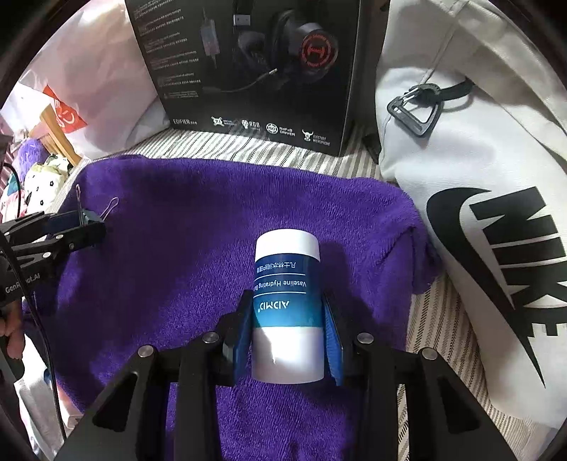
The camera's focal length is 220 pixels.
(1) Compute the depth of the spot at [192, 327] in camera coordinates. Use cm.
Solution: 12.1
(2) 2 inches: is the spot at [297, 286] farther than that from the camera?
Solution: Yes.
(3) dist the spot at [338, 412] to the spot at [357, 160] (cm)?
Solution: 20.0
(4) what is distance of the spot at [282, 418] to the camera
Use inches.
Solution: 3.7
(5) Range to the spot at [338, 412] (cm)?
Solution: 9.4
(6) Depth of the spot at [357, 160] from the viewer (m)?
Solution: 0.187
